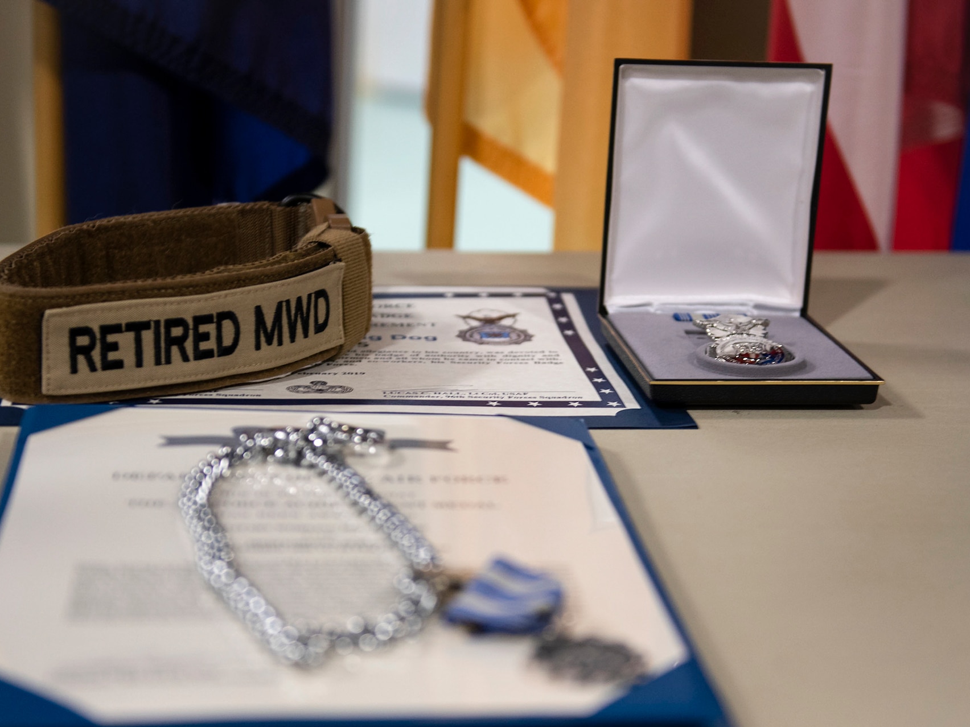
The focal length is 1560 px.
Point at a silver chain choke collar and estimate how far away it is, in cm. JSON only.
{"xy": [358, 495], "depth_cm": 70.1}
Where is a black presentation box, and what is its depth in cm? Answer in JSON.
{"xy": [718, 230], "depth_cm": 98.5}
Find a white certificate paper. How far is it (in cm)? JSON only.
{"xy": [198, 663], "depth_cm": 59.8}
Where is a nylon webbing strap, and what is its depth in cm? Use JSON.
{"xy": [176, 301], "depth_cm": 79.7}
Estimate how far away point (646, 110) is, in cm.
95.0
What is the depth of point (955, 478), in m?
0.783
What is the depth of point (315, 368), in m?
0.895
